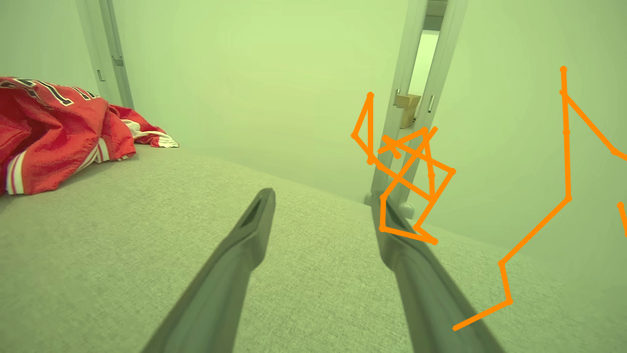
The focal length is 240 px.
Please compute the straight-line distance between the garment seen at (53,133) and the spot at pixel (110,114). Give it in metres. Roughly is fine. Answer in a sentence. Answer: As the crow flies, the garment seen at (53,133) to the spot at pixel (110,114) is 0.09 meters.
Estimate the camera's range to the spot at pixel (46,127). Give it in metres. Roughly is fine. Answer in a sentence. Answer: The estimated depth of the spot at pixel (46,127) from the camera is 0.33 meters.
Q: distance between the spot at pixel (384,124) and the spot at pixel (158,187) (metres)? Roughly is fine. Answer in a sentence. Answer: Measured in 3D, the distance from the spot at pixel (384,124) to the spot at pixel (158,187) is 0.47 meters.
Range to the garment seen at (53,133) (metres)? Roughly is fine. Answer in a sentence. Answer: The distance between the camera and the garment seen at (53,133) comes out to 0.32 meters.
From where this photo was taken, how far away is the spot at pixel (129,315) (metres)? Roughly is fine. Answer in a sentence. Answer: From the lens, the spot at pixel (129,315) is about 0.17 meters away.
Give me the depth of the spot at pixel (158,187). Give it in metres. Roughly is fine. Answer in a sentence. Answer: The picture puts the spot at pixel (158,187) at a depth of 0.33 meters.
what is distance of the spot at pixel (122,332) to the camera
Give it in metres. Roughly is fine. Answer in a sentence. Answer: In this image, the depth of the spot at pixel (122,332) is roughly 0.16 meters.
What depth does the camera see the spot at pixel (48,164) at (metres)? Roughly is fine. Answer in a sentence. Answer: The distance from the camera to the spot at pixel (48,164) is 0.30 meters.
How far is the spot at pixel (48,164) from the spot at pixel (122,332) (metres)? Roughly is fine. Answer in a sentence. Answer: Measured in 3D, the distance from the spot at pixel (48,164) to the spot at pixel (122,332) is 0.28 meters.
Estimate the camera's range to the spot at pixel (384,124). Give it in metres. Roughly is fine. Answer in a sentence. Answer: From where the picture was taken, the spot at pixel (384,124) is about 0.57 meters away.
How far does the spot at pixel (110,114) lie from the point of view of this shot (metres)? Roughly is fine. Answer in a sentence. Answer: The estimated depth of the spot at pixel (110,114) from the camera is 0.40 meters.
